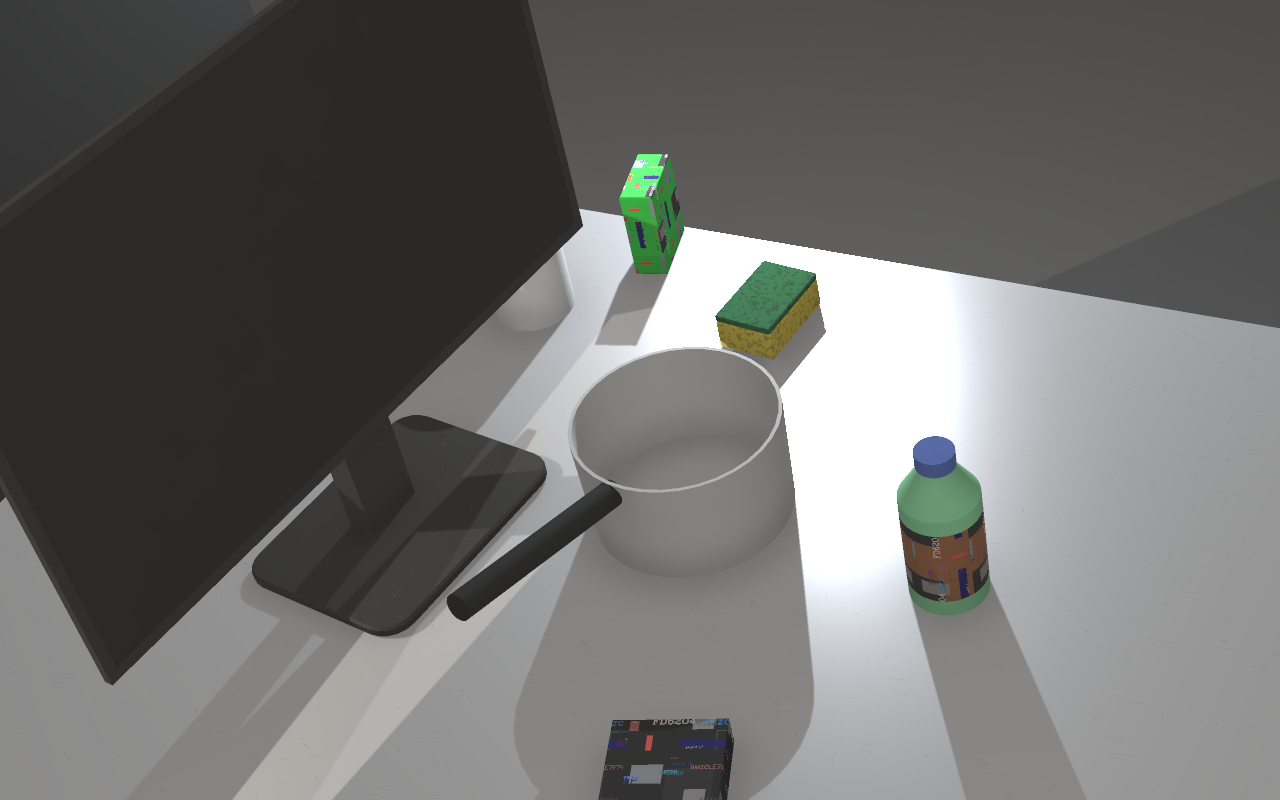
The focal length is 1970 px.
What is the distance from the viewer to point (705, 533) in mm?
1502

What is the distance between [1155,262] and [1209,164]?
0.785 feet

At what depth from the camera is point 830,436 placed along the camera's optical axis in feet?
5.336

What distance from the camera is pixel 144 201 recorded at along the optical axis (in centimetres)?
131.5

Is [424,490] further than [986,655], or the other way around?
[424,490]

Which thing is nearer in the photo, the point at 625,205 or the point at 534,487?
the point at 534,487

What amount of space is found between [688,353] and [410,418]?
279 mm

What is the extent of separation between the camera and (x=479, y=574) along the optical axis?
1.405 metres

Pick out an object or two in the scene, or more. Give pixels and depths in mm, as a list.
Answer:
- monitor (278, 317): 1449 mm
- sponge (768, 309): 1712 mm

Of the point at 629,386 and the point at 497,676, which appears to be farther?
the point at 629,386

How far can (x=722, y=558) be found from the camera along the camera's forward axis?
152.4 cm

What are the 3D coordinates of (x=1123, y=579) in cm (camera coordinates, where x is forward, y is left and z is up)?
(145.1, -35.6, -13.2)

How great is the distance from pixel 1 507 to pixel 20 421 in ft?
1.678

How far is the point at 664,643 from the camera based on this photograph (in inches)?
58.49

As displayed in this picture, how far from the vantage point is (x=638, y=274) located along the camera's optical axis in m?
1.844

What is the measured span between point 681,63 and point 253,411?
6.485 ft

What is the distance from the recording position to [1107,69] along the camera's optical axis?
3066 mm

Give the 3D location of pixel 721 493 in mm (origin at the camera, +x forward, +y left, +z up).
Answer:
(1481, -61, -70)
